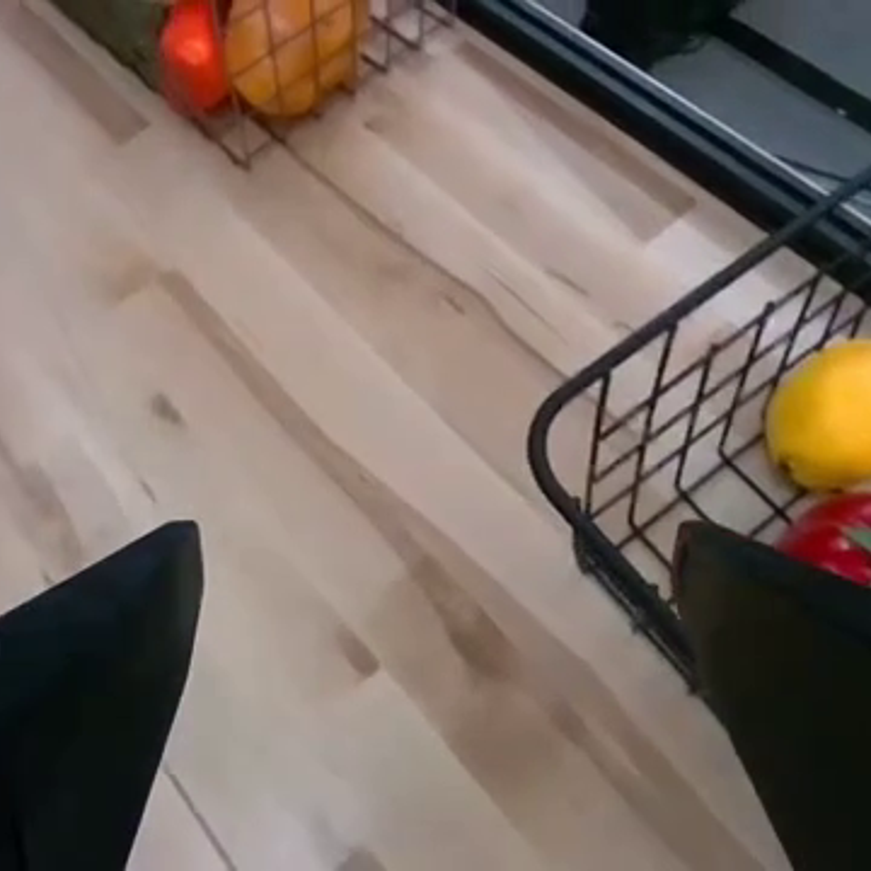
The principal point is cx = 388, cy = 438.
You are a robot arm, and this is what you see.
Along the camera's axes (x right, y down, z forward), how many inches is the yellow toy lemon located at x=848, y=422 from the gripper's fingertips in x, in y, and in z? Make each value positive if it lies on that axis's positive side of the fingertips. (6.3, -0.9, 6.9)
